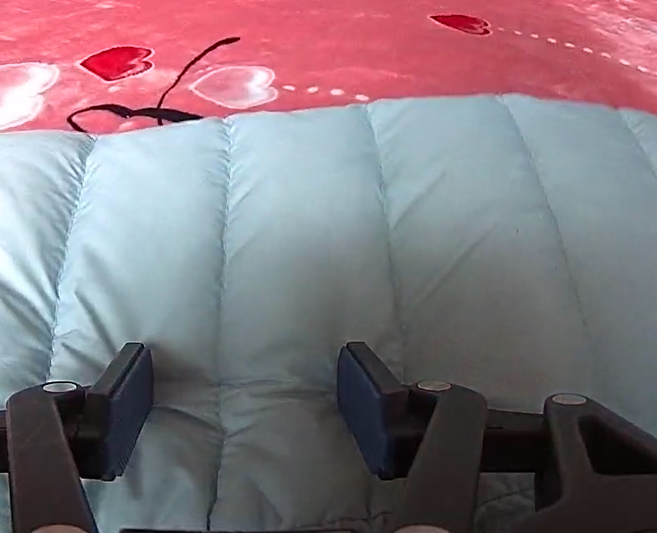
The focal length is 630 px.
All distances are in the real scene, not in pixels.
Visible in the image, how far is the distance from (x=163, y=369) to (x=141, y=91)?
26.1 cm

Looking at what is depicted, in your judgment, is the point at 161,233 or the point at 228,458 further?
the point at 161,233

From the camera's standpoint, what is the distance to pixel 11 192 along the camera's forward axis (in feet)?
0.552

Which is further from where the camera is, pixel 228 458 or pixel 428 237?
pixel 428 237

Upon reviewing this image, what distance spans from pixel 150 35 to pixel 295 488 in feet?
1.298

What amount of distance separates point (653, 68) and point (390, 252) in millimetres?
439

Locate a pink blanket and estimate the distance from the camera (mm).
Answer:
(362, 15), 481 mm

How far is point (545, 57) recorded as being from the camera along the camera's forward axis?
449 mm

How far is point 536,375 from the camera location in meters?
0.144

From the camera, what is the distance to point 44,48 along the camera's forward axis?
399 mm

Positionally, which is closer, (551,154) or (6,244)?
(6,244)

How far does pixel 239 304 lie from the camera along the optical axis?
15.4 cm

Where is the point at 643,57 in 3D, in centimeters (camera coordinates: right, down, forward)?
(29.1, -18.0, 49.2)

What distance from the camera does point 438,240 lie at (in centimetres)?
17.1

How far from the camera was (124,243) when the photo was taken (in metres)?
0.162

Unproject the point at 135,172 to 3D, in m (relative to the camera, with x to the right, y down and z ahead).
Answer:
(-0.059, -0.029, 0.184)

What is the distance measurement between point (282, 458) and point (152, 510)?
0.030 meters

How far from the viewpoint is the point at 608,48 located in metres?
0.492
